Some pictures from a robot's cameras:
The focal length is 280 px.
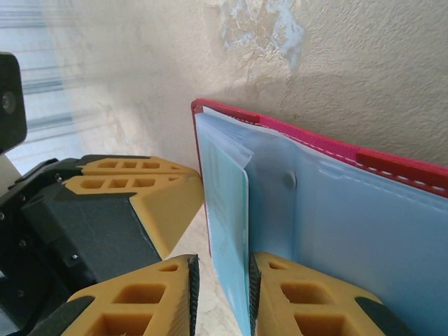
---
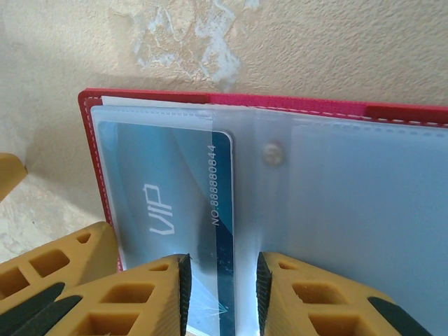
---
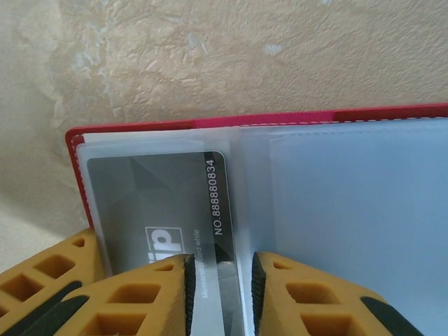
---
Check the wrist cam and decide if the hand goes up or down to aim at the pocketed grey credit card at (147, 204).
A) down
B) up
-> B
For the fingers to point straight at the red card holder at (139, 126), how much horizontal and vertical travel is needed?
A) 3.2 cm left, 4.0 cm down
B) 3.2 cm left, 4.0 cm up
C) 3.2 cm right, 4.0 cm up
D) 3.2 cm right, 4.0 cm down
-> B
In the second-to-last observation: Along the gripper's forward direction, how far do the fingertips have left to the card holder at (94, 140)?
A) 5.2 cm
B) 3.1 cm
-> B
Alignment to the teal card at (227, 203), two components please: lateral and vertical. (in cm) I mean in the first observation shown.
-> 0.1 cm right, 1.0 cm up
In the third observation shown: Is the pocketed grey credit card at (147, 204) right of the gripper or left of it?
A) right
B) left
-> B
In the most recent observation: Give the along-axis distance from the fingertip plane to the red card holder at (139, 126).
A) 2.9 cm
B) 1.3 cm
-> A
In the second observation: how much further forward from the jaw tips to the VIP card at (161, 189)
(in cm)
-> 1.5 cm
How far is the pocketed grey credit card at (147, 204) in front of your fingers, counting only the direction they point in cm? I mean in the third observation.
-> 1.4 cm
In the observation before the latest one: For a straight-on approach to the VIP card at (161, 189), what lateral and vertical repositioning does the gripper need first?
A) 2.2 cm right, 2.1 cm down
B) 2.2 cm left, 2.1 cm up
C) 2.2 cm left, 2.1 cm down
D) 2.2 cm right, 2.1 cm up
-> B
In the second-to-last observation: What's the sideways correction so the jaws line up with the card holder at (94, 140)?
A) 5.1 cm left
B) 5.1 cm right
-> A
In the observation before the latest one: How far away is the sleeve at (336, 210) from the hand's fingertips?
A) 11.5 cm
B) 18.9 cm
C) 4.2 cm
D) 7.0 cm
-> C
